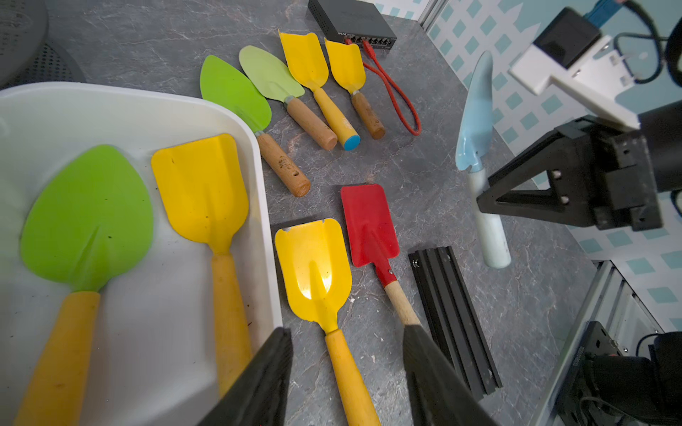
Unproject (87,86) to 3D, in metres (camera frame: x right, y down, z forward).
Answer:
(-0.178, -0.077, 0.165)

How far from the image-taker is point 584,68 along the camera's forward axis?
167 millimetres

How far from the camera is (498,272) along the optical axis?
36.3 cm

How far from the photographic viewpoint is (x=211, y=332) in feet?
0.624

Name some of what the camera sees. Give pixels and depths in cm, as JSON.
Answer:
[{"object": "green shovel", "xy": [89, 220], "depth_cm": 17.8}, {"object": "loose yellow shovel", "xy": [314, 265], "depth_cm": 23.6}]

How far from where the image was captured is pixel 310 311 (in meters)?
0.221

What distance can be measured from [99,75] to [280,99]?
0.181 m

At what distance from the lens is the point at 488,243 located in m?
0.249

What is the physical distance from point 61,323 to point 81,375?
3.3 centimetres

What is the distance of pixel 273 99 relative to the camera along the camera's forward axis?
12.62 inches

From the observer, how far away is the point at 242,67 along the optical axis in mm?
309

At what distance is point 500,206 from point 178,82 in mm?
368

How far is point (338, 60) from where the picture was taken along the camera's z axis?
394 mm

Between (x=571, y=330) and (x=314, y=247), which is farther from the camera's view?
(x=571, y=330)

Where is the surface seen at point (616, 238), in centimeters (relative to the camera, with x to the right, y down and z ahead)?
(58.9, 6.7, 51.5)

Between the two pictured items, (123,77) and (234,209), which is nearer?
(234,209)

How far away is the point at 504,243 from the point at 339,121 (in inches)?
9.23

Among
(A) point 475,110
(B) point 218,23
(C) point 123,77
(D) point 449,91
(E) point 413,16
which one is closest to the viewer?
(A) point 475,110
